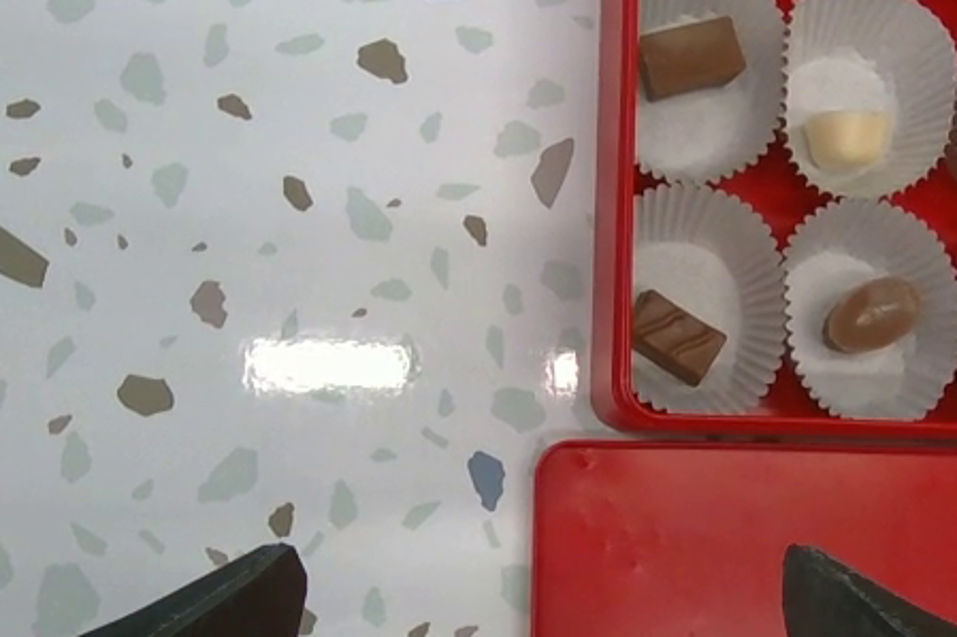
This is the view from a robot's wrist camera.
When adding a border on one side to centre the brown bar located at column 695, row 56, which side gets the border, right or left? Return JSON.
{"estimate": "right"}
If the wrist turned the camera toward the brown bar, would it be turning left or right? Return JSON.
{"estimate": "right"}
